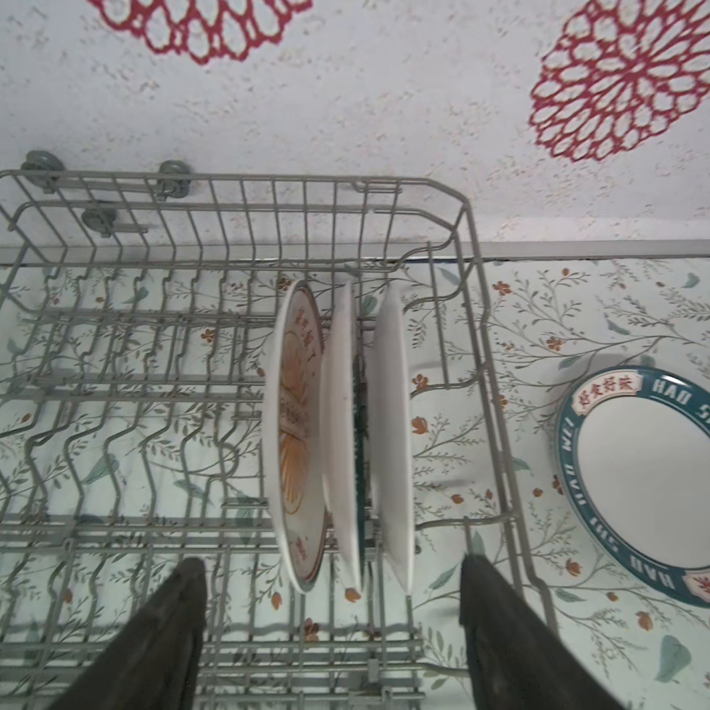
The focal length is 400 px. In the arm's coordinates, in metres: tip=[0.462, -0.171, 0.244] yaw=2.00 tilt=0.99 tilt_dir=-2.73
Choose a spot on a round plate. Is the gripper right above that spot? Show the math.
Round plate: at (668, 474)
Where the gripper would land: (327, 591)
Gap right in the picture ≈ 0.296 m
Gap up in the picture ≈ 0.078 m
Picture right, in the arm's axes = (cos(yaw), sin(yaw)) = (cos(2.00), sin(2.00)) = (-0.416, 0.909)
Picture up, in the arm's axes = (-sin(yaw), cos(yaw)) = (-0.909, -0.416)
Move = gap right * picture right + gap up * picture up = 0.296 * (-0.416, 0.909) + 0.078 * (-0.909, -0.416) = (-0.194, 0.237) m
Target = tip + move = (0.462, -0.171) + (-0.194, 0.237) = (0.268, 0.066) m
Distance to move = sqrt((-0.194)^2 + 0.237^2) = 0.306 m
Lined up (within 0.02 m)? 0.306 >= 0.02, so no
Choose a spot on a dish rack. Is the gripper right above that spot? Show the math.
Dish rack: at (116, 279)
Where the gripper would land: (327, 591)
Gap right in the picture ≈ -0.223 m
Gap up in the picture ≈ 0.272 m
Picture right, in the arm's axes = (cos(yaw), sin(yaw)) = (cos(2.00), sin(2.00)) = (-0.416, 0.909)
Picture up, in the arm's axes = (-sin(yaw), cos(yaw)) = (-0.909, -0.416)
Move = gap right * picture right + gap up * picture up = -0.223 * (-0.416, 0.909) + 0.272 * (-0.909, -0.416) = (-0.154, -0.316) m
Target = tip + move = (0.462, -0.171) + (-0.154, -0.316) = (0.308, -0.487) m
Distance to move = sqrt((-0.154)^2 + (-0.316)^2) = 0.352 m
Lined up (within 0.02 m)? 0.352 >= 0.02, so no
